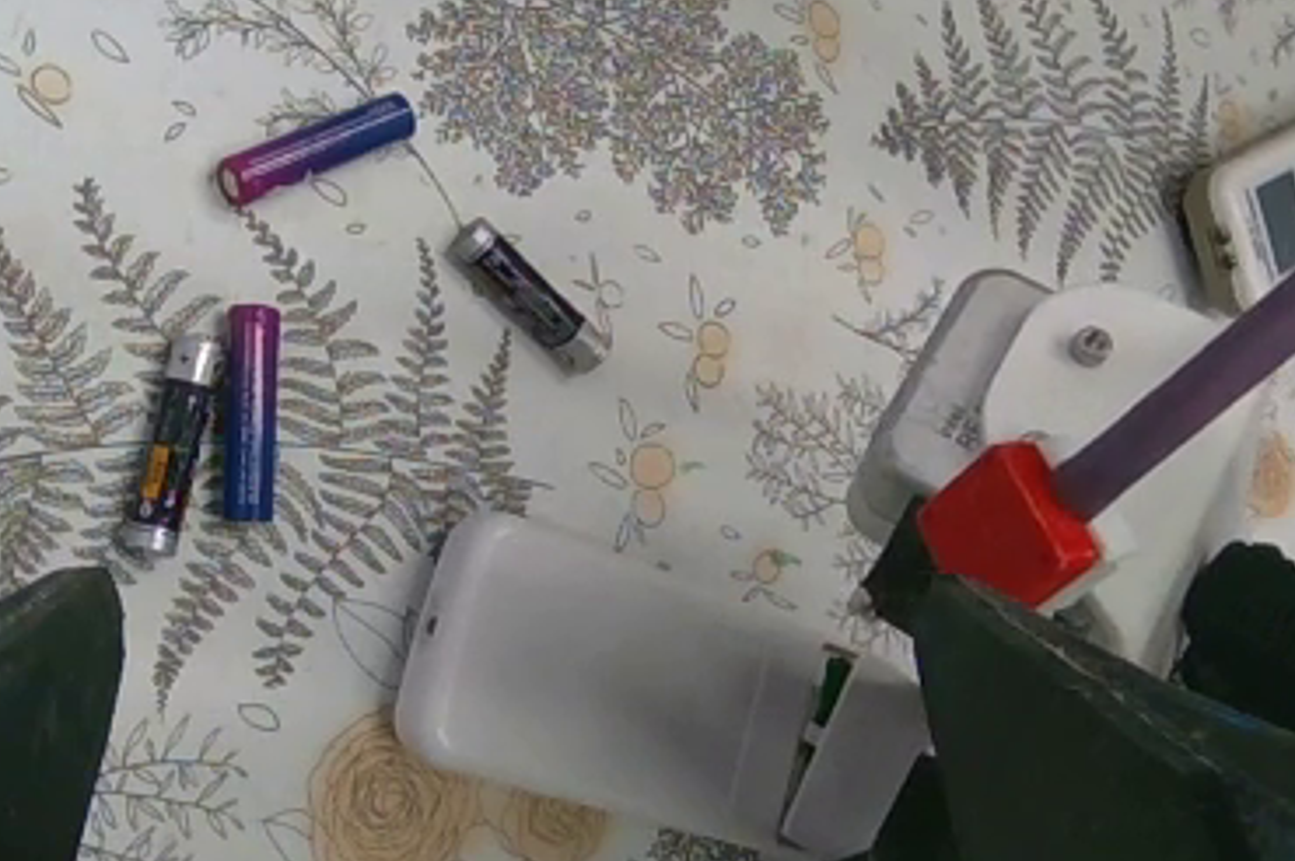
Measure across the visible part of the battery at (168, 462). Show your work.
Real size ≈ 4.2 cm
Endpoints: (144, 554), (201, 338)
Apparent size = √((201 - 144)² + (554 - 338)²) = 223 px
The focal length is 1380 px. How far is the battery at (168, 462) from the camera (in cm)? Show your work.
Depth = focal length × real size / apparent size = 1380 × 4.2 / 223 = 26.0 cm
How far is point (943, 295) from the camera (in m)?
0.381
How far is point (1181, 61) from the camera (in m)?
0.444
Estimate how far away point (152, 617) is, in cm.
26.5
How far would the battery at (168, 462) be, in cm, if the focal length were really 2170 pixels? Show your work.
Depth = focal length × real size / apparent size = 2170 × 4.2 / 223 = 40.9 cm
